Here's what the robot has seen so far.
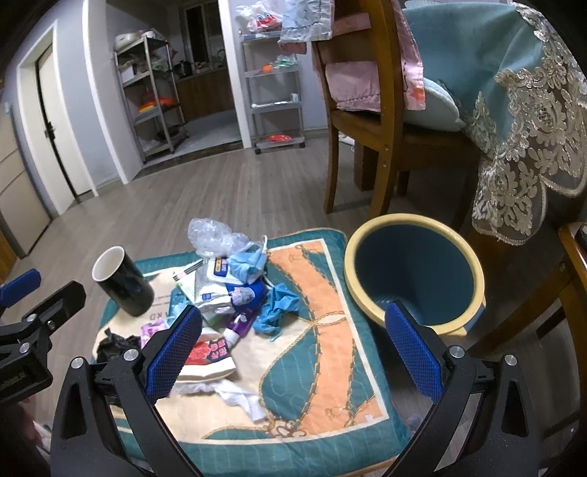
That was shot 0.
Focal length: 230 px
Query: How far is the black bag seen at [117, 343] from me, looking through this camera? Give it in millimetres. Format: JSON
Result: {"estimate_mm": 246}
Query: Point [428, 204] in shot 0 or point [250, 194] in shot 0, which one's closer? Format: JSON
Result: {"estimate": "point [428, 204] in shot 0"}
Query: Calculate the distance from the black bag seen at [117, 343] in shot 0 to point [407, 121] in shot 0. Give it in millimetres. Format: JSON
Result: {"estimate_mm": 679}
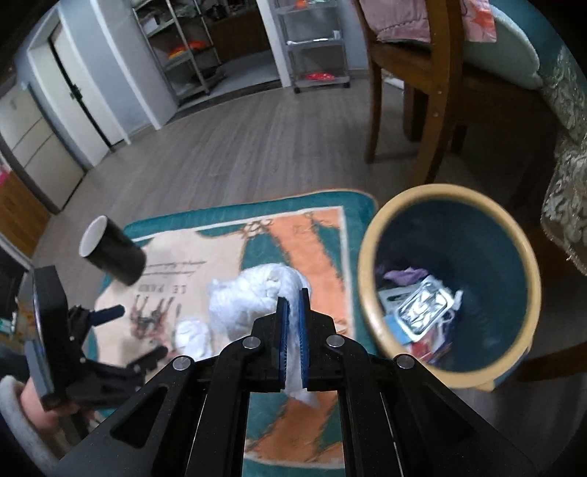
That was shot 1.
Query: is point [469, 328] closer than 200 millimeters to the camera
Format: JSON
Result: {"estimate": false}
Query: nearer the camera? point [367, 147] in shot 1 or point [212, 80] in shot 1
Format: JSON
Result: {"estimate": "point [367, 147] in shot 1"}
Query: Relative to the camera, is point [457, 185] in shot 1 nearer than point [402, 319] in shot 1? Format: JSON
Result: {"estimate": false}
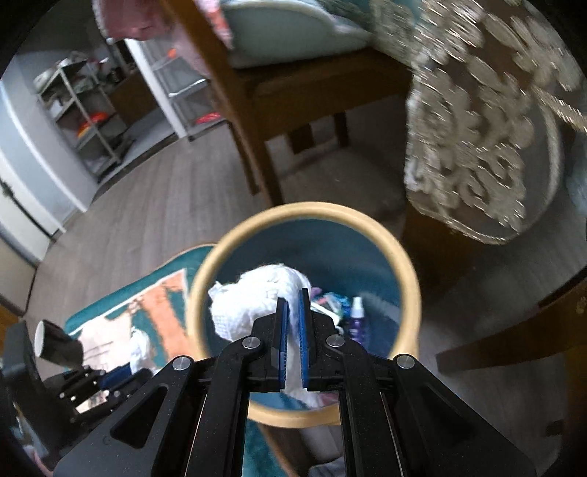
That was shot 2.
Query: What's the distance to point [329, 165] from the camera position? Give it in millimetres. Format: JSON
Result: {"estimate_mm": 742}
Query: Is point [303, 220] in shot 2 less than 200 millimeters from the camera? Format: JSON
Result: {"estimate": false}
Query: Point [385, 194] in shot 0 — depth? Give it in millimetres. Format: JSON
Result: {"estimate_mm": 478}
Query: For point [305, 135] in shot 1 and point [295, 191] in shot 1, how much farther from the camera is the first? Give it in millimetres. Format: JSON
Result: {"estimate_mm": 166}
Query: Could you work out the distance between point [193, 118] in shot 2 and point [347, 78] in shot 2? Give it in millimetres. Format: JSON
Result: {"estimate_mm": 1387}
